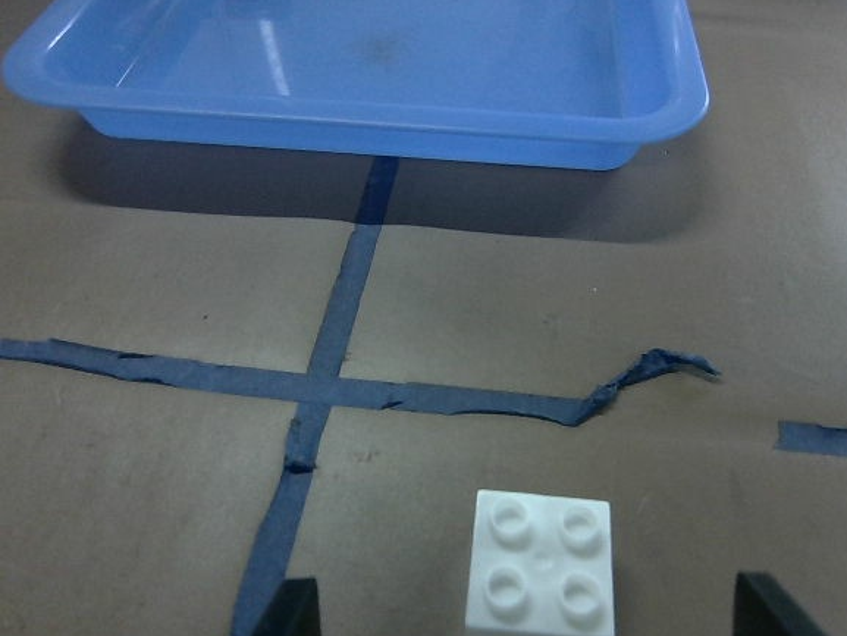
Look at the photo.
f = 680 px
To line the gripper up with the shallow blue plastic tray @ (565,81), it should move 30 mm to the right and 164 mm up.
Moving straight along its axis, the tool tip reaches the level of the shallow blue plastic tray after 163 mm.
